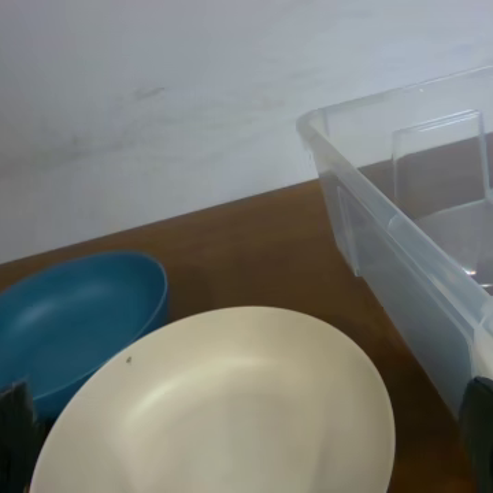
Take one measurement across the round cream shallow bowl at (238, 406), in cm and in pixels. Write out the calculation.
True size ≈ 19.6 cm
Opposite edges: (71, 399), (388, 399)
Size in pixels = 388 - 71 = 317 px
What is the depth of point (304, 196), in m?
0.591
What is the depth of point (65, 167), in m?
0.569
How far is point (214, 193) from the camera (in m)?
0.616
